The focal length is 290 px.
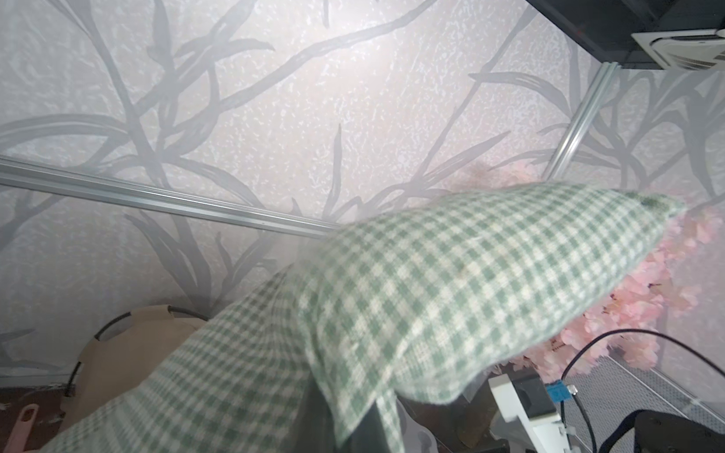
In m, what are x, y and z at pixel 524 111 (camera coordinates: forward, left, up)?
(0.776, -0.409, 0.277)

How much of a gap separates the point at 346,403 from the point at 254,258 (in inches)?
24.03

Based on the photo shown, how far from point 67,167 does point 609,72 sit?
3.903 feet

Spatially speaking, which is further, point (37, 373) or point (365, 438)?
point (37, 373)

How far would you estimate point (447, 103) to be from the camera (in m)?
0.673

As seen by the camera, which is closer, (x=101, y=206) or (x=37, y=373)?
(x=101, y=206)

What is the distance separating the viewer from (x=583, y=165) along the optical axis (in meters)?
0.844

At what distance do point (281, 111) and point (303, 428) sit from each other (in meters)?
0.538

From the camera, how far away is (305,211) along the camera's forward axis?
63.7 cm

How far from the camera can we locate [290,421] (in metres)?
0.091

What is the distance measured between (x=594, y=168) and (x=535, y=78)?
0.280 metres

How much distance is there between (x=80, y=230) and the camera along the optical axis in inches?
18.35

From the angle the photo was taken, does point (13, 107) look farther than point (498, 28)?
No

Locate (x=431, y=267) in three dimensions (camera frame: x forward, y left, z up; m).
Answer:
(0.103, -0.023, -0.013)

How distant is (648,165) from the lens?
2.421 ft

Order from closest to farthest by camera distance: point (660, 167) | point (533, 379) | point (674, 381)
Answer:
point (533, 379), point (674, 381), point (660, 167)

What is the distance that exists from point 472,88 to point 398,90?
0.192 metres

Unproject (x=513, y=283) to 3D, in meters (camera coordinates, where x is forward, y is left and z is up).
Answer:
(0.110, -0.053, -0.019)

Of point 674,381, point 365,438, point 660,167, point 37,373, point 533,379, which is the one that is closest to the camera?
point 365,438

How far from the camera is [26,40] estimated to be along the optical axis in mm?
347

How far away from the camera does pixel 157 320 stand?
0.364 metres

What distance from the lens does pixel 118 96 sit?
1.363 feet

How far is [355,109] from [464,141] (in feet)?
0.993
